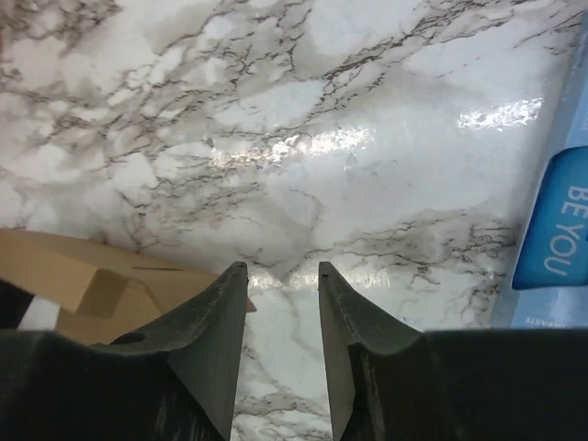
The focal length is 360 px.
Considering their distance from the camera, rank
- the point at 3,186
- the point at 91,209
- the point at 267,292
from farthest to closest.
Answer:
the point at 3,186, the point at 91,209, the point at 267,292

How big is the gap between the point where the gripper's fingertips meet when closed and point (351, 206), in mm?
83

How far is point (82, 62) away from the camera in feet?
0.903

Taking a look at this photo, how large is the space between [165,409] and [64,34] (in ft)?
1.057

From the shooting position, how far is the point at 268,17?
21.6cm

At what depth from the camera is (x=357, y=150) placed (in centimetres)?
20.9

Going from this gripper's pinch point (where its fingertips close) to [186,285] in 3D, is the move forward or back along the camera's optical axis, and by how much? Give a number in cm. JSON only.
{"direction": "forward", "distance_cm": 6.3}

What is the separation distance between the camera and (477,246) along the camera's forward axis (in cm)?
19.4

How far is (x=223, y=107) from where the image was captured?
0.237 meters

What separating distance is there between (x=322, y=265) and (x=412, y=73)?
4.85 inches

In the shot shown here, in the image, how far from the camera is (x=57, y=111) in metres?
0.293

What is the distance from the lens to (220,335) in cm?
9.4

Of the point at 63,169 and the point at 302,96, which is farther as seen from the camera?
the point at 63,169

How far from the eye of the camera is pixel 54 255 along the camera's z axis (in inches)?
7.52

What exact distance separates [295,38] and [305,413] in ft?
0.811

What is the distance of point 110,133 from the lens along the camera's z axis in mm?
276

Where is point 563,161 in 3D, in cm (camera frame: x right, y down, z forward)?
(11.6, -2.7, 15.5)

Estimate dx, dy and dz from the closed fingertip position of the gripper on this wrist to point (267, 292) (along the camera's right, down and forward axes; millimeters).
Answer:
(-14, 28, 98)

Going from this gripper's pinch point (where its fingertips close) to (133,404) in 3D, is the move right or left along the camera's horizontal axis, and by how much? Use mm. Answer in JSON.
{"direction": "left", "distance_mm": 18}

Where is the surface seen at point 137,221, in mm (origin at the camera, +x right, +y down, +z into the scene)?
(-124, 0, 281)

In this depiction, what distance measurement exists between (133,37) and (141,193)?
0.112m

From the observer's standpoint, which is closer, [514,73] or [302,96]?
[514,73]

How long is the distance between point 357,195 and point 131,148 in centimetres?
17.5

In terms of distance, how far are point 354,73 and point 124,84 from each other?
0.172m

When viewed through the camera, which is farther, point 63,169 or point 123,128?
point 63,169

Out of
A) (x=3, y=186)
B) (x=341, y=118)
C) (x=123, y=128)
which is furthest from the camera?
(x=3, y=186)

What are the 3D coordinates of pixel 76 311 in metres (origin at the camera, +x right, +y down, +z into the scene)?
(-0.104, 0.042, 0.169)
